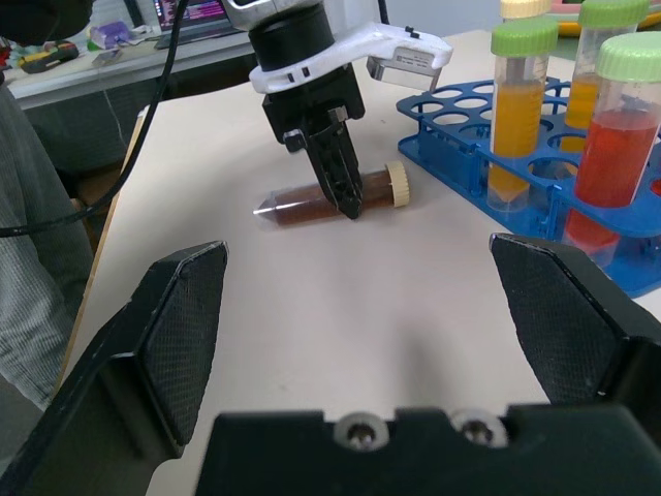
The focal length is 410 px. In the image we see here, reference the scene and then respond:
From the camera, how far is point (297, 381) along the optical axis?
193mm

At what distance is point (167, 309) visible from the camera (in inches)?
2.66

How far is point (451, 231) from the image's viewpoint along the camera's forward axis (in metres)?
0.267

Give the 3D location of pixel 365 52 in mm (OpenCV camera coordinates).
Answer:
(21, -110, 228)

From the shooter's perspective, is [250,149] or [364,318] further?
[250,149]

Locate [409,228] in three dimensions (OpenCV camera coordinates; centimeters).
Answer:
(5.6, -1.3, 27.6)

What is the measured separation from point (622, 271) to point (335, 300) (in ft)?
0.504

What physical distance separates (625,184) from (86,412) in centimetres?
22.7

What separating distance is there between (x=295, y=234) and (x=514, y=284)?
212mm

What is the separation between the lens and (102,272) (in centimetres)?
29.8

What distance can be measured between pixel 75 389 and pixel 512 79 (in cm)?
24.4

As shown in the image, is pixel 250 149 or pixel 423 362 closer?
pixel 423 362

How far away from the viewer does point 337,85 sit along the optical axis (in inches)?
9.52

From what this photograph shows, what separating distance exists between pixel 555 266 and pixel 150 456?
7.8 centimetres

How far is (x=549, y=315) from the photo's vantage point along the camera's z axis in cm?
7.7

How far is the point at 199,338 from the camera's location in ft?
0.264

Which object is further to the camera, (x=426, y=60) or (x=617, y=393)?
(x=426, y=60)

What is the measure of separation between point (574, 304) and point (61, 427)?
3.14 inches

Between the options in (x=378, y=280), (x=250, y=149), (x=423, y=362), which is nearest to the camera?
(x=423, y=362)

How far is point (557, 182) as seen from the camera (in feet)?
0.725

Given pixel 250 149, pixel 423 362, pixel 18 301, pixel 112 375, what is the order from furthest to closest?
pixel 18 301 > pixel 250 149 > pixel 423 362 > pixel 112 375

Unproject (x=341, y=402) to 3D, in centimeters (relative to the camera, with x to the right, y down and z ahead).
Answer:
(0.6, 6.9, 18.1)

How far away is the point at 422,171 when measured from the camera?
0.336 meters
